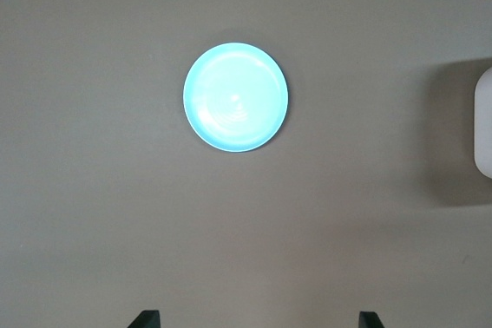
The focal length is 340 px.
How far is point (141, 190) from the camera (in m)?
0.645
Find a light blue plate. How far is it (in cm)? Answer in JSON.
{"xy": [236, 87], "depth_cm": 59.6}
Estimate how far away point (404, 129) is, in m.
0.606
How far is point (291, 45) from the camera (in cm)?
58.6
